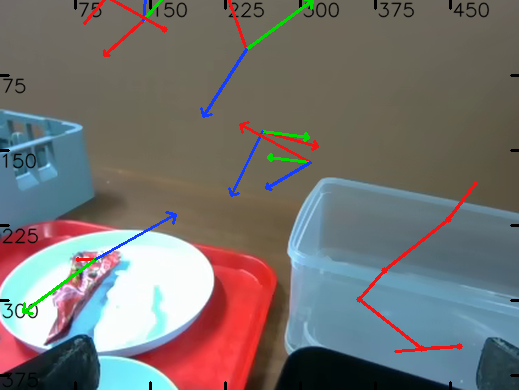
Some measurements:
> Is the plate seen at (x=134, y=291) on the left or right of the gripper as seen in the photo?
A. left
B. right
A
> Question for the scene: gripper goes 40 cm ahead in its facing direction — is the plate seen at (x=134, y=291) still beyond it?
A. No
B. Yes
A
